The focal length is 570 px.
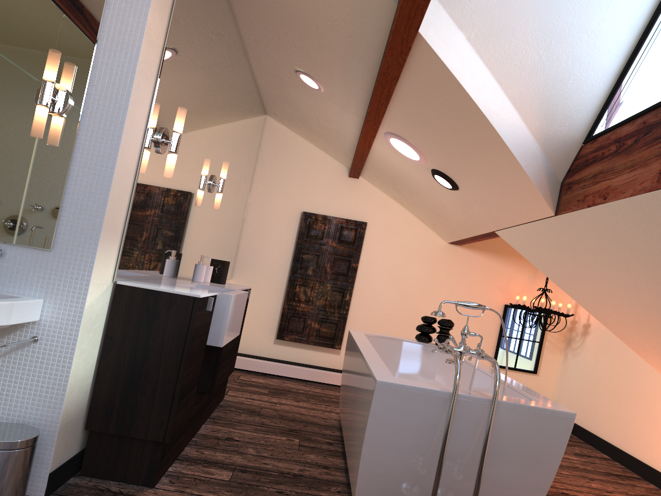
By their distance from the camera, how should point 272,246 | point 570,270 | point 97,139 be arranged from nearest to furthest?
1. point 97,139
2. point 570,270
3. point 272,246

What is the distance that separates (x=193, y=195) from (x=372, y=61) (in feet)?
4.31

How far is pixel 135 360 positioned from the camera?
2.45 meters

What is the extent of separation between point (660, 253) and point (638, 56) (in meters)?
0.93

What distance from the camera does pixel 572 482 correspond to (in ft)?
12.0

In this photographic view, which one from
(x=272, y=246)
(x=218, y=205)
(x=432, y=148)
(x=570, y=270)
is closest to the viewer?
(x=570, y=270)

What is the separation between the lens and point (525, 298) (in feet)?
17.2

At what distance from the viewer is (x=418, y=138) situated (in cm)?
357

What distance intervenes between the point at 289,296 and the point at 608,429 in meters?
3.01

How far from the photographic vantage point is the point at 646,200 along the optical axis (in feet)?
7.46

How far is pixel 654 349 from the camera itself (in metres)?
2.80

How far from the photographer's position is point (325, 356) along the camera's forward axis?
224 inches

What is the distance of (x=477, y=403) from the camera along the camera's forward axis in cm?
225

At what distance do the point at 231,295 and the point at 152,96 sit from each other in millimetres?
999

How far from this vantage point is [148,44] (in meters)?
2.31

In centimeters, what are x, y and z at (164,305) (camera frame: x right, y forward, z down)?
(-71, 245, 15)

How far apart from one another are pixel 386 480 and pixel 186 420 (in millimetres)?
1020

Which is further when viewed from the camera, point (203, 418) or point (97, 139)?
point (203, 418)

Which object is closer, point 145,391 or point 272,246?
point 145,391

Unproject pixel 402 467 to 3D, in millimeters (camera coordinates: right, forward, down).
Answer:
(294, 2336, 804)

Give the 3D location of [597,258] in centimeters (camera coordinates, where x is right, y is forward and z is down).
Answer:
(135, 289, -7)

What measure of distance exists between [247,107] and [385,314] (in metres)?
2.39

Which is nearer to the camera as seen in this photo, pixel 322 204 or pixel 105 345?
pixel 105 345
